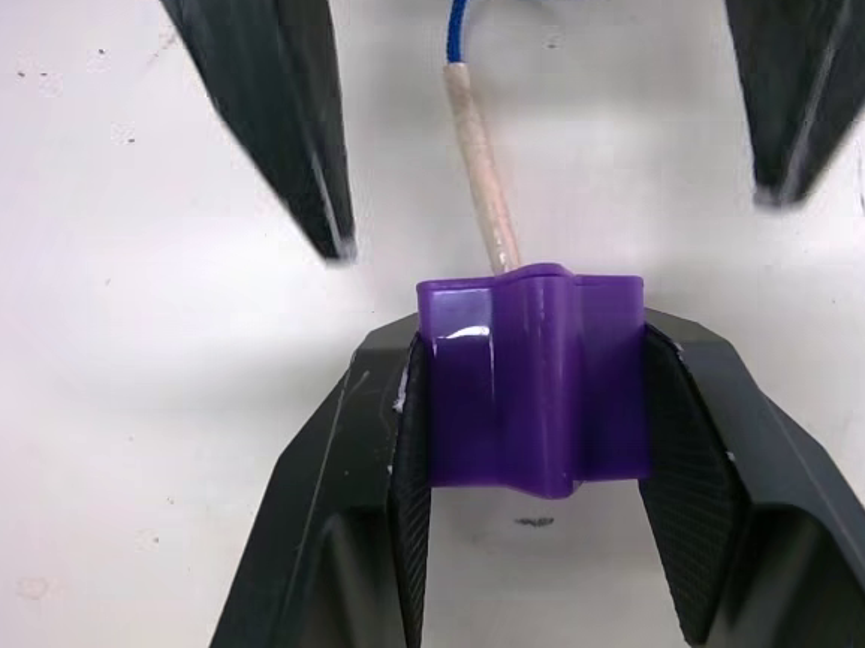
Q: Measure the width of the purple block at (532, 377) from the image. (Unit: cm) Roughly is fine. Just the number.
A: 3
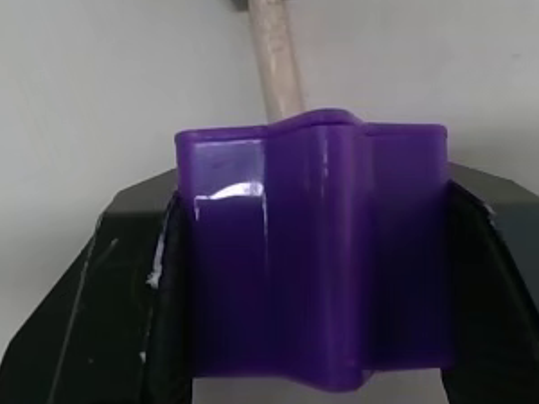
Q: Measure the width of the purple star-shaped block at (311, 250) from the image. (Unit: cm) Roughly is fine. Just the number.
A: 3
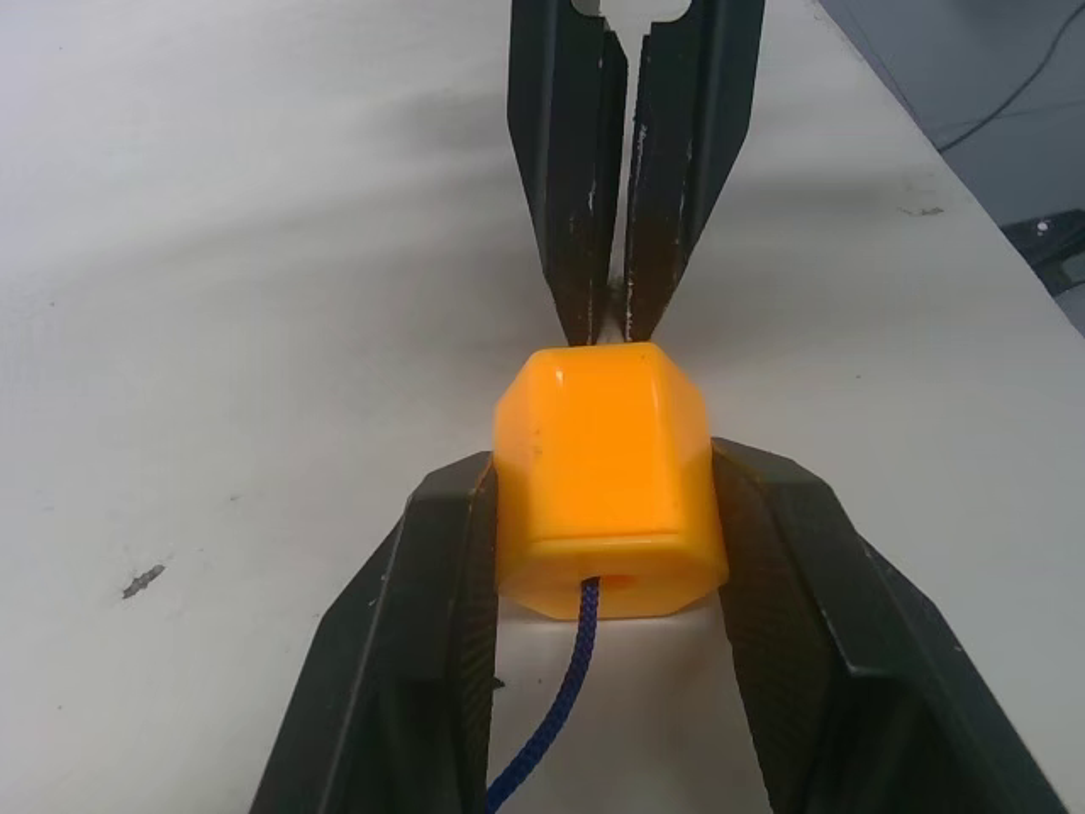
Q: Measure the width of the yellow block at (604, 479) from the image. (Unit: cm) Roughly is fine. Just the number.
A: 3
